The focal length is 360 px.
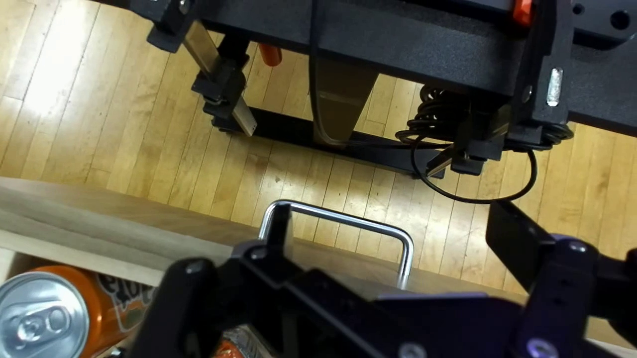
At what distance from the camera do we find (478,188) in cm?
104.0

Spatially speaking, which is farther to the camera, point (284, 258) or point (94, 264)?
point (94, 264)

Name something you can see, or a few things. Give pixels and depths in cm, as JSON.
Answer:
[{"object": "silver handle", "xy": [343, 219], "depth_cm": 25.6}]

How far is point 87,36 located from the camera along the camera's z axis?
1.030m

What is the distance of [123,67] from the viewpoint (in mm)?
1021

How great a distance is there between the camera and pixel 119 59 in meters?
1.024

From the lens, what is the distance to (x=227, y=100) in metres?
0.294

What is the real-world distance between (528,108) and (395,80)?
0.912 m

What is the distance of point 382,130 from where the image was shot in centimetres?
103.3

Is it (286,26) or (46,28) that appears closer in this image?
(286,26)

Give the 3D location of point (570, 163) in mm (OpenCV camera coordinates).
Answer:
(713, -31, 1043)

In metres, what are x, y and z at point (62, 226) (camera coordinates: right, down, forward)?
(-0.128, 0.026, 0.180)

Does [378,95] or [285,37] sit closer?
[285,37]

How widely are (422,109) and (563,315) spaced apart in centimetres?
29.3

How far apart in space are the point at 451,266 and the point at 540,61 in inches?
34.70

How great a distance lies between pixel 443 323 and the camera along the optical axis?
8.5 centimetres

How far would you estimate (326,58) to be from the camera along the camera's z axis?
0.757 feet

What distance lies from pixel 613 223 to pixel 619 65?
1.044 meters
